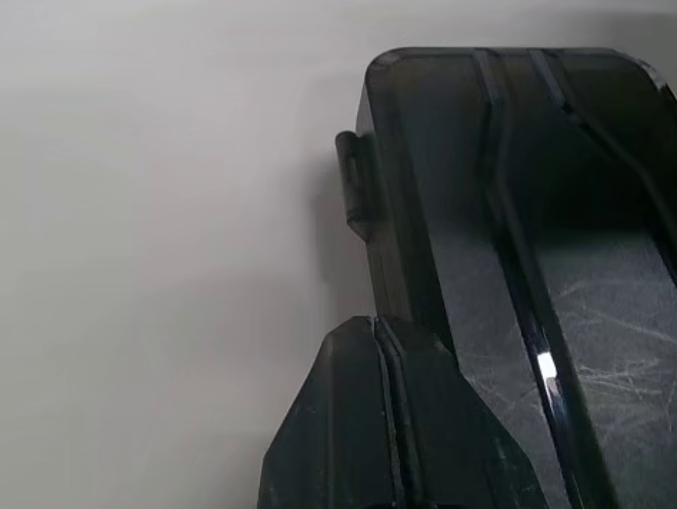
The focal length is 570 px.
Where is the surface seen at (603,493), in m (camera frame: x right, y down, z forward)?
(0.040, 0.036, 0.085)

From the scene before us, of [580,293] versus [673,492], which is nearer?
[673,492]

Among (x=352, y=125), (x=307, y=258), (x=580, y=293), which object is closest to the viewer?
(x=580, y=293)

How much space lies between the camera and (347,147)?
0.13 metres

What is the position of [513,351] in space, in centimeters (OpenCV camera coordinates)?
(3.0, 1.7, 9.7)

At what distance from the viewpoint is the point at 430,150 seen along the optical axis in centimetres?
12.4

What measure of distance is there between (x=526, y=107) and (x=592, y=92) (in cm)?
2.0

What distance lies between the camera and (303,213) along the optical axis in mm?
135

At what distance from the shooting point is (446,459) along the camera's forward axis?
0.199 ft

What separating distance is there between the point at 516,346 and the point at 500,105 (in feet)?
0.21

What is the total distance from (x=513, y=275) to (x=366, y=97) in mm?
57

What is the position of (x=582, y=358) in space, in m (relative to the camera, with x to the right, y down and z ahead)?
(0.042, 0.018, 0.098)

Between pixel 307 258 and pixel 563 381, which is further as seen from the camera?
pixel 307 258

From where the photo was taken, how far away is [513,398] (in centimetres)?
9.2

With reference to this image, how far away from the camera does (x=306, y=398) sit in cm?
6.9

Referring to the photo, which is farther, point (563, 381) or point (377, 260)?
point (377, 260)

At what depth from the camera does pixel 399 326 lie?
81mm

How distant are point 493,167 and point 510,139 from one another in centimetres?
1.1

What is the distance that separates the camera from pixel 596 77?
146mm

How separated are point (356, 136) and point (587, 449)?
8.5 cm

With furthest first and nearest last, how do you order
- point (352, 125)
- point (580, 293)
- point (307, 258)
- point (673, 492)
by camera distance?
point (352, 125), point (307, 258), point (580, 293), point (673, 492)

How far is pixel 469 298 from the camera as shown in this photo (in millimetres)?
102

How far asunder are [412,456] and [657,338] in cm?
6.6
